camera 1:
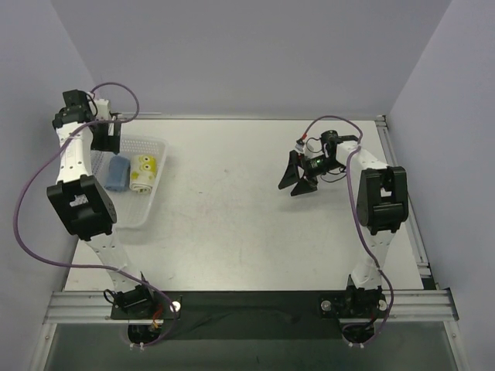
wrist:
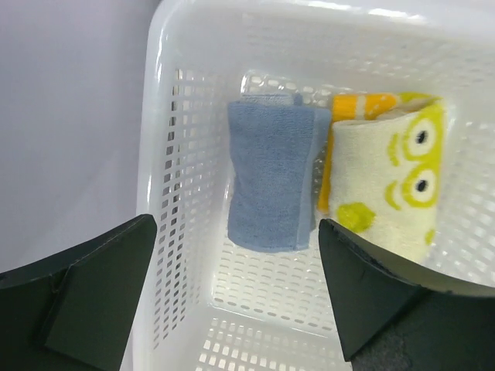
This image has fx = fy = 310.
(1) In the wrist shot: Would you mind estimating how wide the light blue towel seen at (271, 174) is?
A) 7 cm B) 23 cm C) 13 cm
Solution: A
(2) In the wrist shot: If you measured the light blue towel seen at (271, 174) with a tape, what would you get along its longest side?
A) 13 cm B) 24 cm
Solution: A
